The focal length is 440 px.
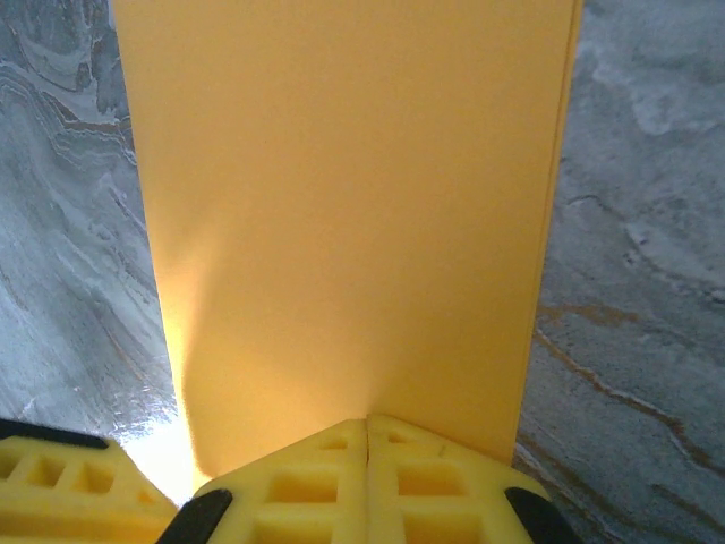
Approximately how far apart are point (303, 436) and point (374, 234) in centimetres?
5.7

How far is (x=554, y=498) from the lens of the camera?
7.4 cm

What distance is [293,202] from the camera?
3.53 inches

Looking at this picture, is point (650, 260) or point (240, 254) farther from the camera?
point (240, 254)

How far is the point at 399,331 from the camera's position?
0.08 meters

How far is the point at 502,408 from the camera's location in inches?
2.96

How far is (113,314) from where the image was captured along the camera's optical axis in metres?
0.15

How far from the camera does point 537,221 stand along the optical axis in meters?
0.06

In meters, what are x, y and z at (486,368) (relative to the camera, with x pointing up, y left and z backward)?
(-0.016, -0.021, -0.075)

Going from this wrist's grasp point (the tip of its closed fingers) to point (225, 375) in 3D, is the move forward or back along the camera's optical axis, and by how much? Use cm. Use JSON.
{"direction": "forward", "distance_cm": 2.7}

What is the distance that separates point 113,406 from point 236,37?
0.494 feet

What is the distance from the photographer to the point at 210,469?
0.14 meters

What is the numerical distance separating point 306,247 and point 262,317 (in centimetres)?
2.5

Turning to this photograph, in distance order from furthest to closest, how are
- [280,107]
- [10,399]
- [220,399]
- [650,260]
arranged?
[10,399], [220,399], [280,107], [650,260]

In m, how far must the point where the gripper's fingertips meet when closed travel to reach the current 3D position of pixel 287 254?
0.04

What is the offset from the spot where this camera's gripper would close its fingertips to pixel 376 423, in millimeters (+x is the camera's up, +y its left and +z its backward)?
(6, -1, 7)

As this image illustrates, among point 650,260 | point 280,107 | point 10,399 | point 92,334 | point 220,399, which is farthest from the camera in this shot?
point 10,399

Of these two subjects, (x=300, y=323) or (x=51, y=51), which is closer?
(x=300, y=323)

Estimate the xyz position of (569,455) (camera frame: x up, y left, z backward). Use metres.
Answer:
(-0.029, -0.033, -0.071)

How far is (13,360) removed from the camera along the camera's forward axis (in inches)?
9.39

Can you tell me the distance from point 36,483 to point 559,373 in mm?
138

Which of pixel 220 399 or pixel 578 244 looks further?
pixel 220 399

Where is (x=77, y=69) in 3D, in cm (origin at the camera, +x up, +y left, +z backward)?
(5.8, 8.2, -12.6)

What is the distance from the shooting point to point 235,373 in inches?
4.63

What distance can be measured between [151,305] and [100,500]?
55 millimetres

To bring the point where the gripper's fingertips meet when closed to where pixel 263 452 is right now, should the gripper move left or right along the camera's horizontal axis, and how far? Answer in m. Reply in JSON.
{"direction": "left", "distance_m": 0.028}

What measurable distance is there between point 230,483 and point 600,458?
5.7cm
